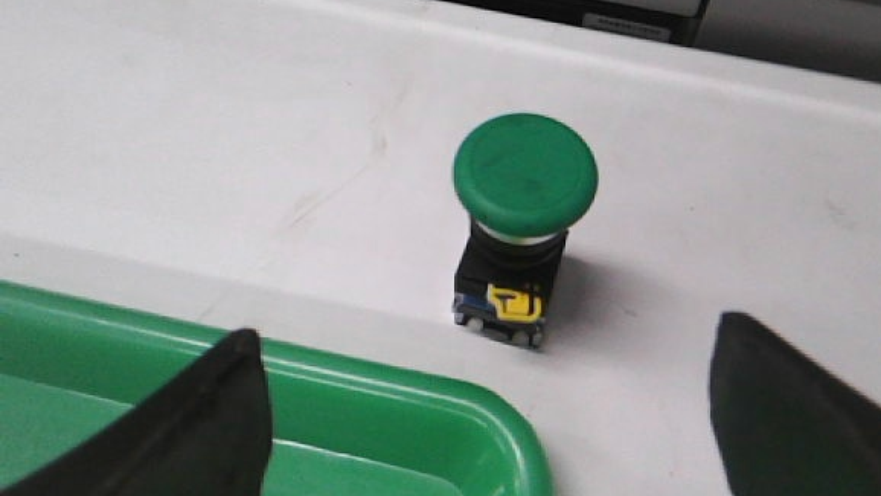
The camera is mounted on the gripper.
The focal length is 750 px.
**Question:** Edge to edge, how wide is the green button, in metres?
**Answer:** 0.037 meters

